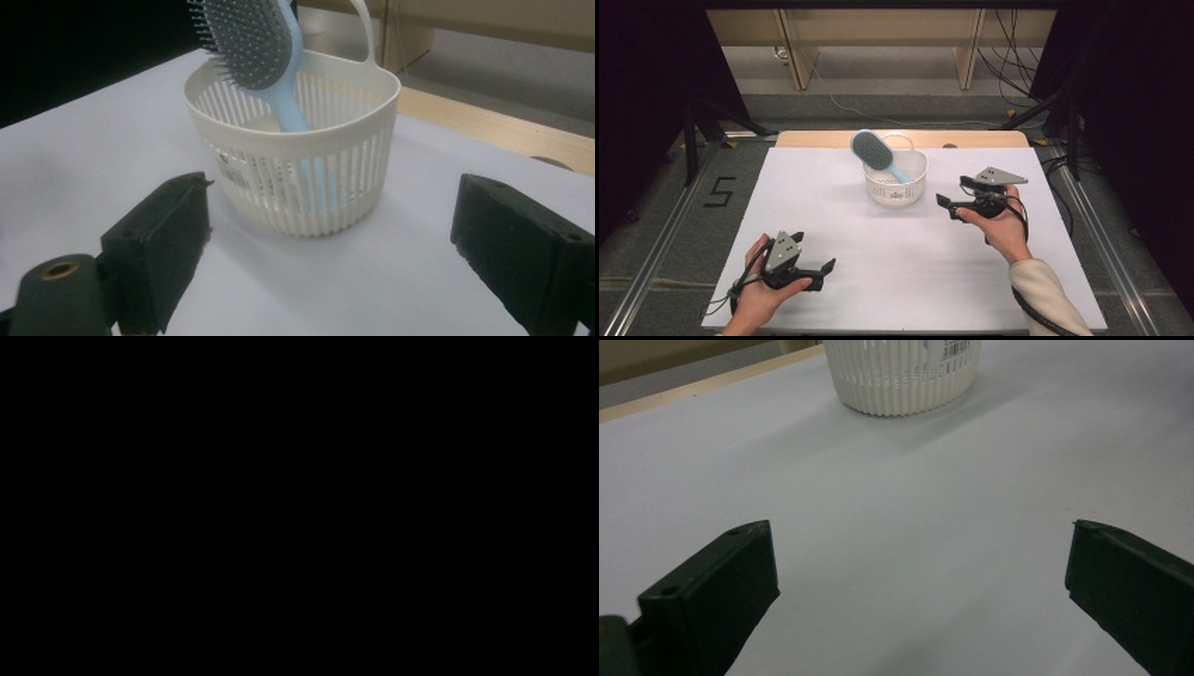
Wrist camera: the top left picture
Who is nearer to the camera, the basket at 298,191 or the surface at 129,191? the basket at 298,191
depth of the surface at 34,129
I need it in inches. 16.8 in
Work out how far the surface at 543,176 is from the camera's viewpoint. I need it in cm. 27.7 cm
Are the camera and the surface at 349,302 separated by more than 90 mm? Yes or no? yes
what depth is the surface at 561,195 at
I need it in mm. 259 mm
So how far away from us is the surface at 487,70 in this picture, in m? 1.867 m
